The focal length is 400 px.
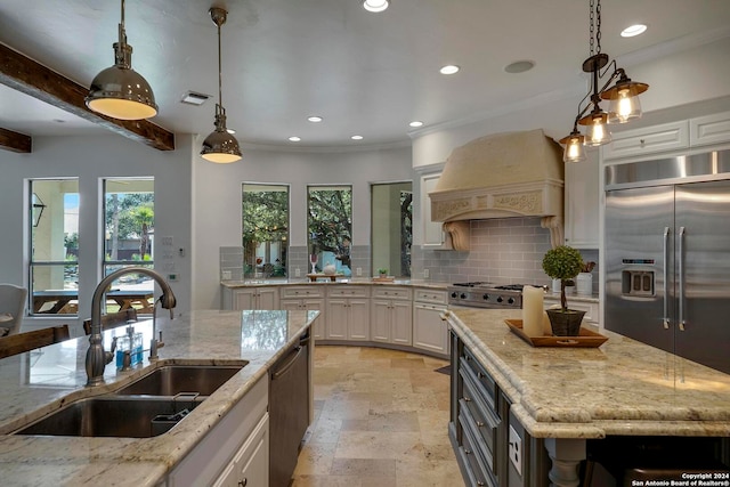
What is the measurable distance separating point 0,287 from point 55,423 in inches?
171

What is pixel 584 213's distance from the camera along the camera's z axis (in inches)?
149

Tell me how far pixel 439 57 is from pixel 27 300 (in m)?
6.24

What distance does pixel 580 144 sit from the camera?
2.11 metres

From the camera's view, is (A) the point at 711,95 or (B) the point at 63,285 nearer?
(A) the point at 711,95

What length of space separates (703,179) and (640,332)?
118 centimetres

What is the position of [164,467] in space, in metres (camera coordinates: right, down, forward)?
(-0.46, 0.52, 0.92)

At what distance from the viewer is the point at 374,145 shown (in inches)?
239

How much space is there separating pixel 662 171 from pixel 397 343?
3.54 meters

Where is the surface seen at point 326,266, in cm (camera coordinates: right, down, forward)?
(-57, 34, 597)

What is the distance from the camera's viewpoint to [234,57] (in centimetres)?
317

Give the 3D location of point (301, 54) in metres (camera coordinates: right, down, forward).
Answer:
(-0.50, -1.49, 3.12)

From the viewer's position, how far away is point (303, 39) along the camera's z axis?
290 centimetres

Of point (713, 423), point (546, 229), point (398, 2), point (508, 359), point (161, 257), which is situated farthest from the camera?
point (161, 257)

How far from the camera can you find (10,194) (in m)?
5.50

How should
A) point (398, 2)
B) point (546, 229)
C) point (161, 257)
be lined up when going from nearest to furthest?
point (398, 2)
point (546, 229)
point (161, 257)

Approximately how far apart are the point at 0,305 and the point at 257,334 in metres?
3.97

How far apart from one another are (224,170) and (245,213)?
0.72 m

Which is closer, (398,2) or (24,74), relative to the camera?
(398,2)

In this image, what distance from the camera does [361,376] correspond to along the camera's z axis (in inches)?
172

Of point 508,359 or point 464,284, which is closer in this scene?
point 508,359

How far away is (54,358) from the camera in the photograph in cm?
183

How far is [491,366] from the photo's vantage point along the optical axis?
1.57m
